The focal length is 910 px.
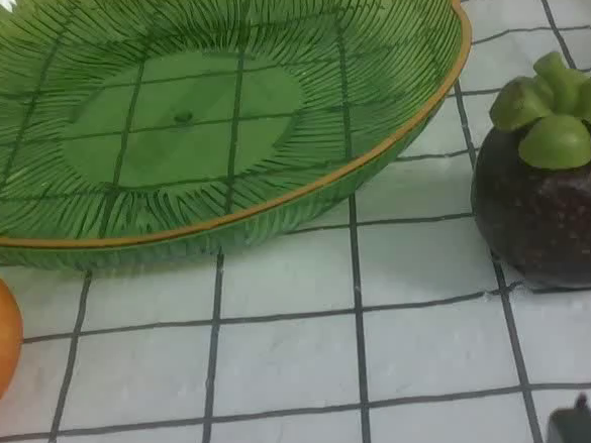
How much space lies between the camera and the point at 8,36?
1.434ft

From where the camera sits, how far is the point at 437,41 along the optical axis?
0.36m

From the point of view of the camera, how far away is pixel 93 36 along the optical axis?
44.9cm

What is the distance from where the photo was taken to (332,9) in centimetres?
42.8

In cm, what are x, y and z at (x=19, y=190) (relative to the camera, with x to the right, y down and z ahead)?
(-11.1, -1.3, 37.5)

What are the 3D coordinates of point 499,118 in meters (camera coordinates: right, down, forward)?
(0.062, -0.031, 0.280)

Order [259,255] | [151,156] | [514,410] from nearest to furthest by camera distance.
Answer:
[514,410], [259,255], [151,156]

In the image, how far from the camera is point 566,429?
0.10 metres

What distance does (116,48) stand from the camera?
443 millimetres

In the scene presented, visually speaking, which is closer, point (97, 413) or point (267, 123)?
point (97, 413)

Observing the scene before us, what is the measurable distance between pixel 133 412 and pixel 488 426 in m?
0.11

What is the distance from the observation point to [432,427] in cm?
26.2

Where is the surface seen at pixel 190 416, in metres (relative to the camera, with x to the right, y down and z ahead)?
(-0.032, 0.059, 0.278)

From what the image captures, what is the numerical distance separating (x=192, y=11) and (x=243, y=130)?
99 mm

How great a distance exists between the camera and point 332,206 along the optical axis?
325 mm

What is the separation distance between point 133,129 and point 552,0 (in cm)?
20.2

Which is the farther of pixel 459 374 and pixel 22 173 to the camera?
pixel 22 173

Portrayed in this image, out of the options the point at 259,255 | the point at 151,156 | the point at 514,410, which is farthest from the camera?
the point at 151,156

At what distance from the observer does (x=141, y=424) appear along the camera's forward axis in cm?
27.9

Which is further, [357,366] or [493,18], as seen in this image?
[493,18]

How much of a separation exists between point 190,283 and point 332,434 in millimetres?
85

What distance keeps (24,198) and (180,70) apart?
10.0 cm

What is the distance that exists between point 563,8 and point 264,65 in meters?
0.14
